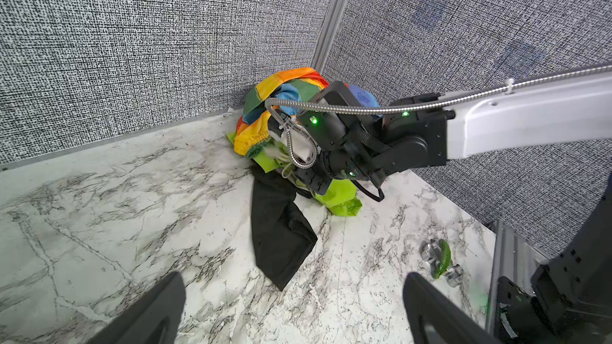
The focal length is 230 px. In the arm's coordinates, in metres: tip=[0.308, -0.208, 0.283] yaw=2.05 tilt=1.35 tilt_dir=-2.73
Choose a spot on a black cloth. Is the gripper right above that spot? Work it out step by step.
Black cloth: at (279, 238)
Spot straight below the gripper: below the picture
Error right in the picture: about 0.054 m
Error up in the picture: about 0.179 m
Picture right, in the arm's axes = (cos(yaw), sin(yaw)) = (cos(2.05), sin(2.05)) = (-0.461, 0.887)
Picture up, in the arm's axes = (-sin(yaw), cos(yaw)) = (-0.887, -0.461)
Move = error right * picture right + error up * picture up = 0.054 * (-0.461, 0.887) + 0.179 * (-0.887, -0.461) = (-0.184, -0.035) m
Target = tip + move = (0.308, -0.208) + (-0.184, -0.035) = (0.124, -0.243) m
Distance to move = sqrt((-0.184)^2 + (-0.035)^2) = 0.187 m
Lined up (within 0.02 m)? 0.187 >= 0.02, so no
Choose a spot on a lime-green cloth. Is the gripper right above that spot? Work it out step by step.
Lime-green cloth: at (341, 193)
Spot straight below the gripper: below the picture
Error right in the picture: about 0.165 m
Error up in the picture: about 0.258 m
Picture right, in the arm's axes = (cos(yaw), sin(yaw)) = (cos(2.05), sin(2.05)) = (-0.461, 0.887)
Picture up, in the arm's axes = (-sin(yaw), cos(yaw)) = (-0.887, -0.461)
Move = error right * picture right + error up * picture up = 0.165 * (-0.461, 0.887) + 0.258 * (-0.887, -0.461) = (-0.305, 0.027) m
Target = tip + move = (0.308, -0.208) + (-0.305, 0.027) = (0.003, -0.181) m
Distance to move = sqrt((-0.305)^2 + 0.027^2) = 0.306 m
Lined up (within 0.02 m)? 0.306 >= 0.02, so no
